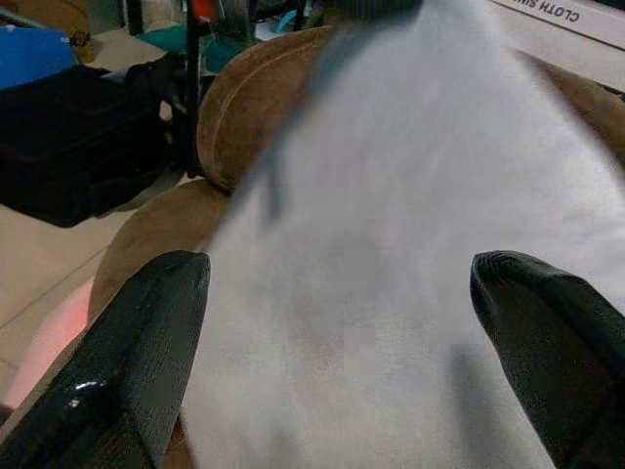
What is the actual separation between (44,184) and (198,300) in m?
0.98

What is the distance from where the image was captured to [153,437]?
7.0 cm

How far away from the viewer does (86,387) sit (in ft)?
0.19

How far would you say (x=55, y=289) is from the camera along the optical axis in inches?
35.06

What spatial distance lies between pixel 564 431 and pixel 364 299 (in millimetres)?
109

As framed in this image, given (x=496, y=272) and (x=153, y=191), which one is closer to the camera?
(x=496, y=272)

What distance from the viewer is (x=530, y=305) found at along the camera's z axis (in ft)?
0.26

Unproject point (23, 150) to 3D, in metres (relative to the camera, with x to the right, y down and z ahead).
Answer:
(-0.602, -0.167, 0.838)

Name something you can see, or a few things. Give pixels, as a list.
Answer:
- pillow (409, 225)

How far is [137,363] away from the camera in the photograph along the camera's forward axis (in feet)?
0.21

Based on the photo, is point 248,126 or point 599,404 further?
point 248,126

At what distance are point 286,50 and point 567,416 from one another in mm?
694

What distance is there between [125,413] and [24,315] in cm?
99.9

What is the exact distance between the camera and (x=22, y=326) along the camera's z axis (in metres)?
0.84

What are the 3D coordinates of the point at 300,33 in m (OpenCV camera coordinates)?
(-0.017, -0.342, 0.690)

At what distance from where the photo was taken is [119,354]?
0.06 metres

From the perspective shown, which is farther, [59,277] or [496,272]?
[59,277]

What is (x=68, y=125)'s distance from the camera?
899mm
